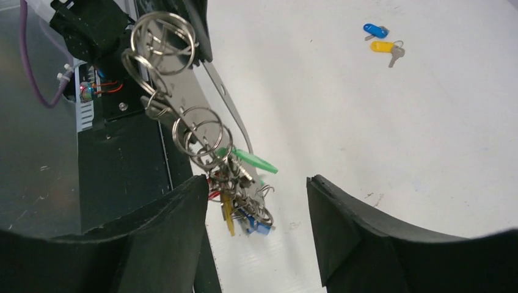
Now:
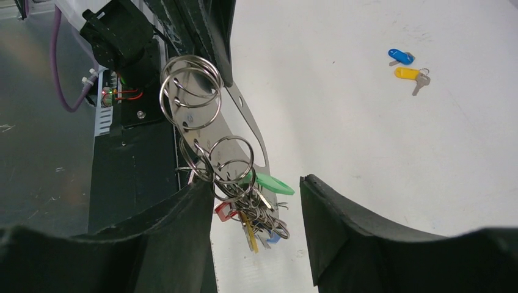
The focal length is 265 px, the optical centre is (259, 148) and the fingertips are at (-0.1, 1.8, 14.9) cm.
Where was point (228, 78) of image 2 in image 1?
[208, 52]
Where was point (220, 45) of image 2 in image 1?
[197, 20]
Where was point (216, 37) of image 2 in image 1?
[193, 12]
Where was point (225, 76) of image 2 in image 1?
[204, 50]
